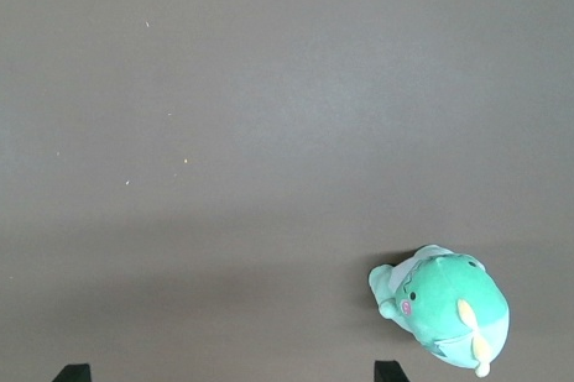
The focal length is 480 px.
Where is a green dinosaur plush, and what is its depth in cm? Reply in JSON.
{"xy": [442, 308], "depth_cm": 45.3}
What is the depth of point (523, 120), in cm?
60.3
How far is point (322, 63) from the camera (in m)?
0.60
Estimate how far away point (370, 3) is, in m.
0.59
